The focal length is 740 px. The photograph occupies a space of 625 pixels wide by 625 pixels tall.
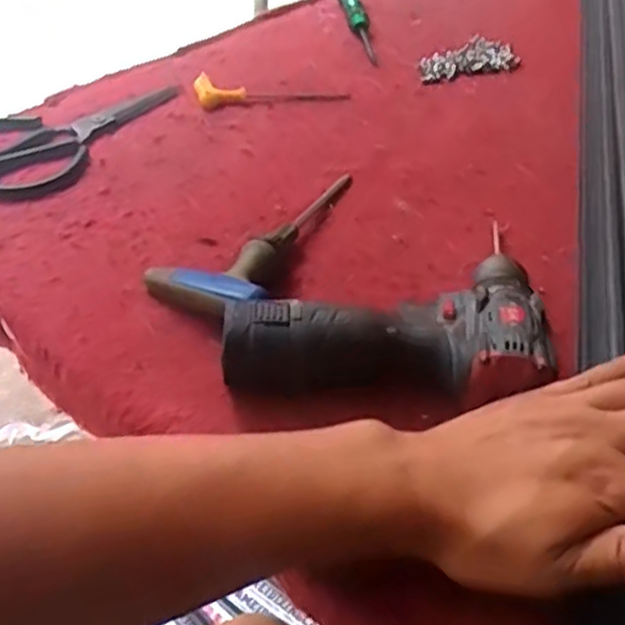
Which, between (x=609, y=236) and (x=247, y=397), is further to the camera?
(x=609, y=236)

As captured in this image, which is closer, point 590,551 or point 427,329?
point 590,551

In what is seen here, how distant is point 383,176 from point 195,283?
0.246 meters

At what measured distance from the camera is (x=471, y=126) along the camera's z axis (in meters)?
0.744

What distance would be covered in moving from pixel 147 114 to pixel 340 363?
36.1cm

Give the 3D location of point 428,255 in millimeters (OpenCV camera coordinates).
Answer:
(91, -44, 577)

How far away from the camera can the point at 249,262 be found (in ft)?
1.730

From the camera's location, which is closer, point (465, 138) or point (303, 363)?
point (303, 363)

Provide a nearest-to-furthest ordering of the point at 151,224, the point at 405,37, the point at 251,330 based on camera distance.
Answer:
the point at 251,330, the point at 151,224, the point at 405,37

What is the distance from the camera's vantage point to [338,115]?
72.9 cm

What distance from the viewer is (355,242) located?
0.577 meters

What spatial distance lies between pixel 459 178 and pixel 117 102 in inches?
12.79

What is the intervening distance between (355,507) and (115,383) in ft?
0.626

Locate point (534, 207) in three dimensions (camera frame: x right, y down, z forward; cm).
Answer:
(19.3, -9.1, 64.0)

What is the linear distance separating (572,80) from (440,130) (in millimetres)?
188

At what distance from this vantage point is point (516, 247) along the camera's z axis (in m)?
0.600

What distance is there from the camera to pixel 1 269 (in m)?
0.537

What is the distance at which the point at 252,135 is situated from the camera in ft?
2.220

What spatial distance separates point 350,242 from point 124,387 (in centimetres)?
21.2

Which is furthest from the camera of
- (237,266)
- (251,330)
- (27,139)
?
(27,139)

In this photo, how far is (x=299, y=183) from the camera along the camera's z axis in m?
0.625

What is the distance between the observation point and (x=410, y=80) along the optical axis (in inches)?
31.34

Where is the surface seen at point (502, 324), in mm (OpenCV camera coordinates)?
(115, 7, 446)
